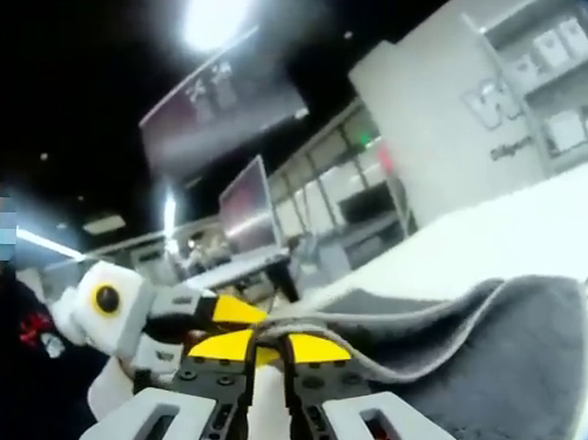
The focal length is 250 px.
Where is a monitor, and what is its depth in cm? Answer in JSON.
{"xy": [248, 211], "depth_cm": 70.0}
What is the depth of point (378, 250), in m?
2.327
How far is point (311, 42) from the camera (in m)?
2.215
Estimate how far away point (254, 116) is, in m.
0.631
